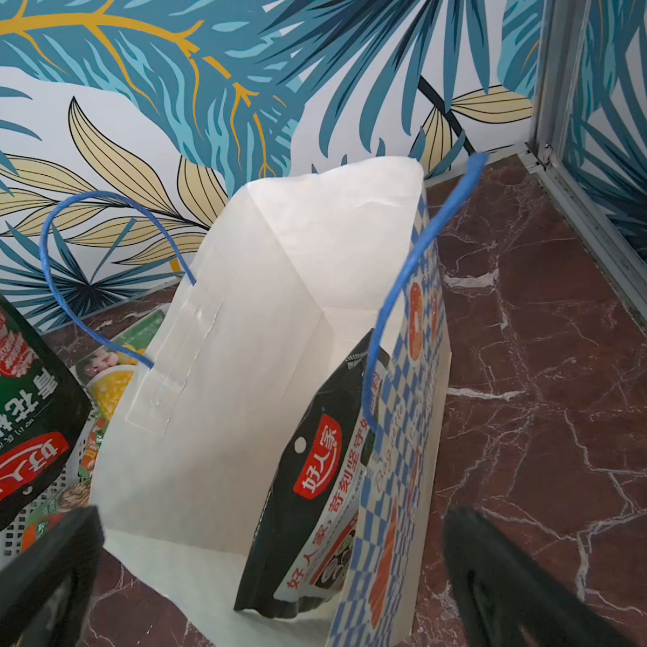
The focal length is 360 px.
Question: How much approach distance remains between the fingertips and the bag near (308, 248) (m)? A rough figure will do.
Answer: 0.30 metres

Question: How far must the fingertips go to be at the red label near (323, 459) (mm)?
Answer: 131 millimetres

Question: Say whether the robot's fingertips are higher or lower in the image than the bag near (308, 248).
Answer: lower

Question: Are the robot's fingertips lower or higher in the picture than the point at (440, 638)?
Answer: higher

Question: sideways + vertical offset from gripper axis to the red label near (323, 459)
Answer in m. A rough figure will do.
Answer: 0.03 metres to the right, then 0.08 metres down

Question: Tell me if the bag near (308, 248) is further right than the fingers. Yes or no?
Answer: yes

